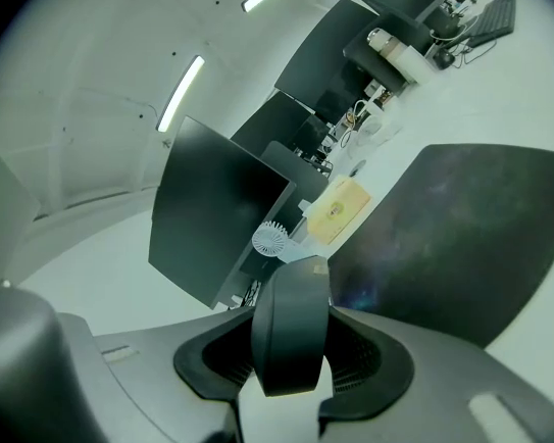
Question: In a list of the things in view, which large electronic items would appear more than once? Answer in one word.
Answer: Monitors

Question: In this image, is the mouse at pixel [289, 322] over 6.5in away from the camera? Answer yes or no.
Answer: No.

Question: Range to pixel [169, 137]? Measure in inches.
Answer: 102.9

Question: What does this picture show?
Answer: A tilted view from a gripper shows a white office desk with several dark monitors, a small white fan, a yellow item and a dark mat.

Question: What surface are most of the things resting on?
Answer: They are on a long white desk.

